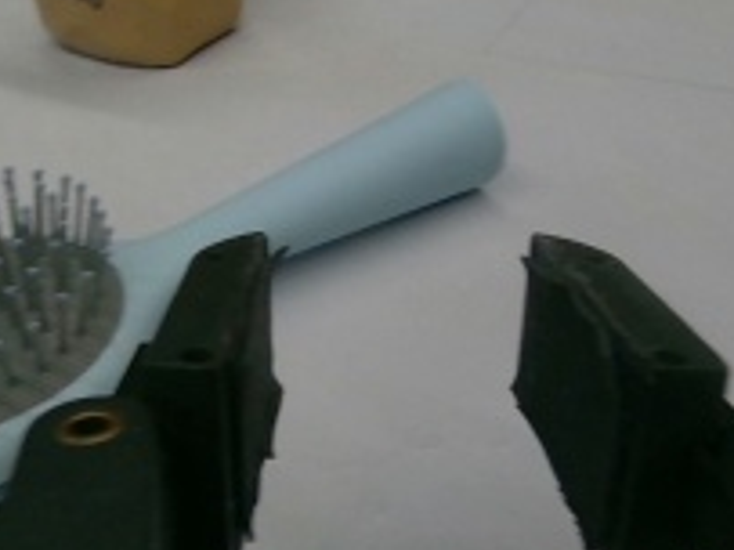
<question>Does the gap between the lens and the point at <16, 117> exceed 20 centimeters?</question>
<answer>yes</answer>
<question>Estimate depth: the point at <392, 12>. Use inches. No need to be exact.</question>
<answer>Its depth is about 13 inches.</answer>
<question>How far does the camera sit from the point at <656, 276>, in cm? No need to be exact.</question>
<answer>Estimated at 20 centimeters.</answer>
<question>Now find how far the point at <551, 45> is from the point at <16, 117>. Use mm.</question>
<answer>That's roughly 201 millimeters.</answer>
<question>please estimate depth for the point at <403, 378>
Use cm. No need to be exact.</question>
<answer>Approximately 18 centimeters.</answer>
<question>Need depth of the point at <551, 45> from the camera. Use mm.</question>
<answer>305 millimeters.</answer>
